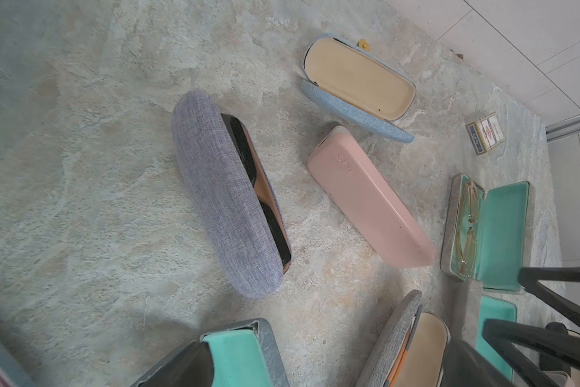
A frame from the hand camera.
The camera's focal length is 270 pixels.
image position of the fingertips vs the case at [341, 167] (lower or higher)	lower
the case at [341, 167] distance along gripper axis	0.20 metres
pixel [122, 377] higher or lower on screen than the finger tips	lower
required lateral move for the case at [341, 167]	right
